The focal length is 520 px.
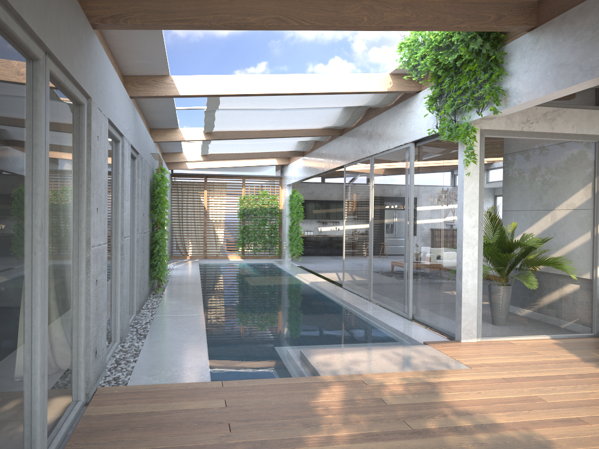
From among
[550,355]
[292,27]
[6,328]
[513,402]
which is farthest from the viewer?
[550,355]

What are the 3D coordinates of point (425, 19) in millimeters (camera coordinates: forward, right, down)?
(4848, 1178, -1916)

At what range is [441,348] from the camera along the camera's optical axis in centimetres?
609

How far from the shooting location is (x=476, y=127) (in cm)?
597

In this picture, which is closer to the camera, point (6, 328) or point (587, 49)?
point (6, 328)

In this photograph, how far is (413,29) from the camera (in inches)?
194

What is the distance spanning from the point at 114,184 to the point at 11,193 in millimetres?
3467

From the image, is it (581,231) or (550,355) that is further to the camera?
(581,231)

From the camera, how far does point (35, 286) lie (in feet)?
9.72

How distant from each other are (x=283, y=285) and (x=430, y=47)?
735 cm

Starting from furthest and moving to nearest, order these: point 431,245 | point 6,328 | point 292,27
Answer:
point 431,245 > point 292,27 > point 6,328

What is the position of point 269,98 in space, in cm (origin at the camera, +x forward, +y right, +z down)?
(809, -46, -197)

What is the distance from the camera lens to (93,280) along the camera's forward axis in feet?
14.3

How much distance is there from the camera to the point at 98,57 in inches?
177

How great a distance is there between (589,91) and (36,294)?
22.6 ft

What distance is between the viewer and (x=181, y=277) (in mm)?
13059

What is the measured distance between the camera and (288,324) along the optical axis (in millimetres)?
7795

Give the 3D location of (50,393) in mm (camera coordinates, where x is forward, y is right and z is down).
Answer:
(3342, -1607, 1087)

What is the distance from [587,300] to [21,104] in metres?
6.88

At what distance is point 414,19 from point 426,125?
2.78 m

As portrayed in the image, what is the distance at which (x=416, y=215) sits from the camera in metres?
7.98

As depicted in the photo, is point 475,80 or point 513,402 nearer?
point 513,402

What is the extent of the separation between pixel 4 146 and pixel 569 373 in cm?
523
